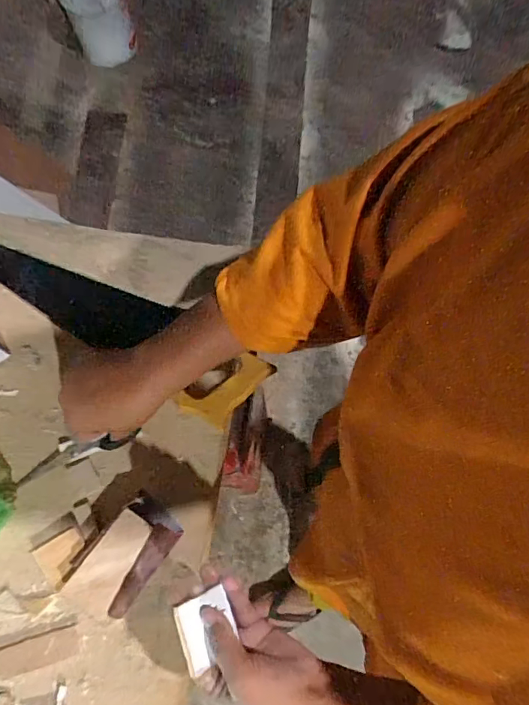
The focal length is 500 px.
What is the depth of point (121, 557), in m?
0.499
